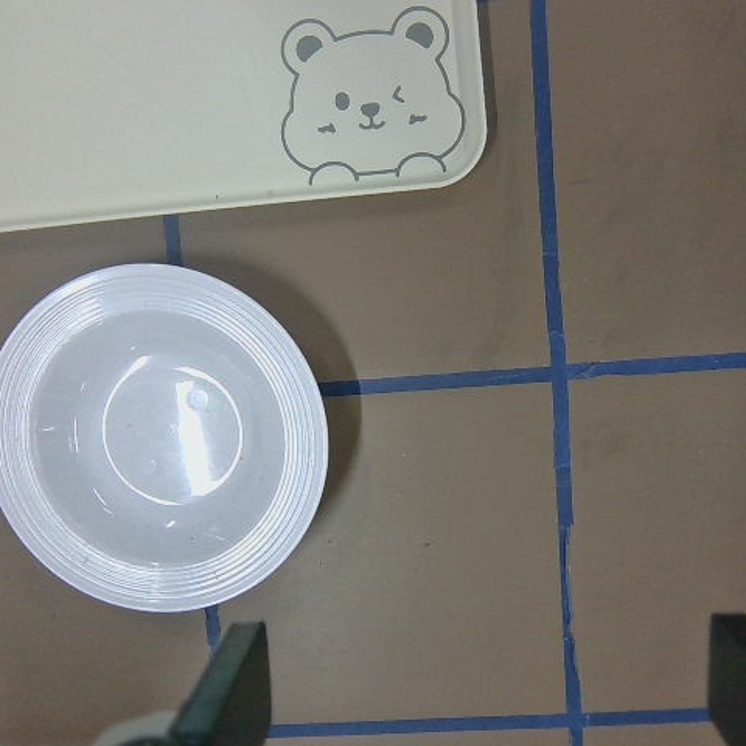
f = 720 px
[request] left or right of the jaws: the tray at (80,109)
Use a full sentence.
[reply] With the gripper as reference, the tray at (80,109) sits to the left.
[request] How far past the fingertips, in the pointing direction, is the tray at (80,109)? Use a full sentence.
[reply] The remaining forward travel before the fingers are even with the tray at (80,109) is 324 mm.
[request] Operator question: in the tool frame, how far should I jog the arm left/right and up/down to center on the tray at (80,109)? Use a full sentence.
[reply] The in-plane displacement from the gripper axis to the tray at (80,109) amounts to 237 mm to the left and 192 mm up.
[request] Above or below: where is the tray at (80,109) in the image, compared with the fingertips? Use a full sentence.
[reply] The tray at (80,109) appears above the fingertips in the image.
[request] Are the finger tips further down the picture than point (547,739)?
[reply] No.
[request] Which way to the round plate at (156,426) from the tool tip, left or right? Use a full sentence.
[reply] Relative to the end effector, the round plate falls on the left.
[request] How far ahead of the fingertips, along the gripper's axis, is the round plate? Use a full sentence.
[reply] Measured along the approach axis, the fingertips are short of the round plate by 321 mm.
